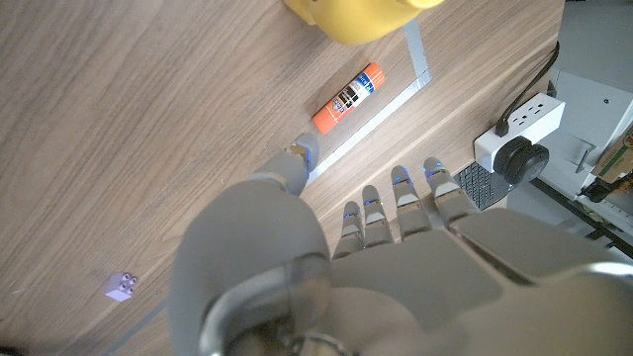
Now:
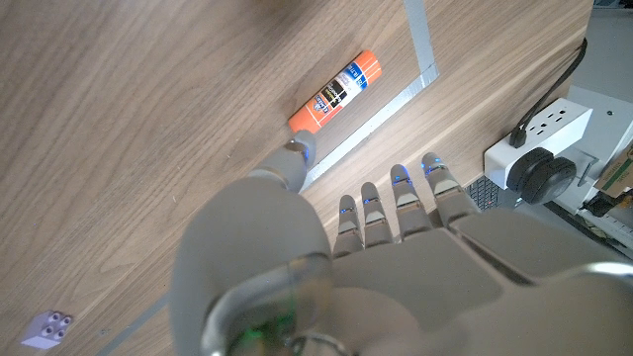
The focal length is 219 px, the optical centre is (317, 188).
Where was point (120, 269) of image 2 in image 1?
[176, 238]
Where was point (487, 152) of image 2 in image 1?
[476, 141]
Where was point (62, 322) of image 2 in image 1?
[131, 281]
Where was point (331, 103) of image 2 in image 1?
[346, 104]
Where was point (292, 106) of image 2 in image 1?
[315, 107]
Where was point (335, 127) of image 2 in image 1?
[348, 122]
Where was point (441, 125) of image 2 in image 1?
[435, 118]
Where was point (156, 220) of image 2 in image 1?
[207, 198]
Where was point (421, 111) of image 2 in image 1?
[418, 107]
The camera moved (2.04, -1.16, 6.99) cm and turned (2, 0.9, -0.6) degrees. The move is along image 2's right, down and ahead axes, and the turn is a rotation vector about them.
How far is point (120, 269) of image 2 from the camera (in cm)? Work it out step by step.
Same point in image 1: (176, 238)
Lens distortion: small, but non-square pixels can throw off triangulation
Depth by eye ≈ 29.7 cm
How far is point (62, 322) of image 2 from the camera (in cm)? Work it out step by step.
Same point in image 1: (131, 281)
Lens distortion: small, but non-square pixels can throw off triangulation
Depth by eye ≈ 30.7 cm
